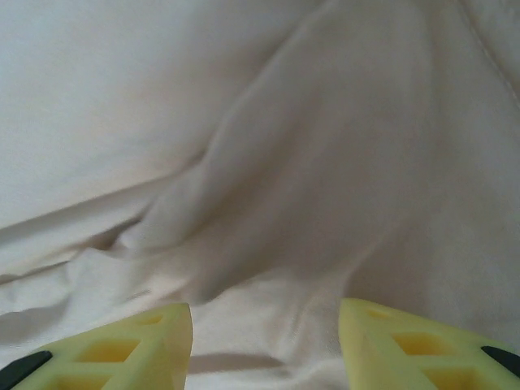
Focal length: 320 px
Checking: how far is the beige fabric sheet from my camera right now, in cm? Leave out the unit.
9.8

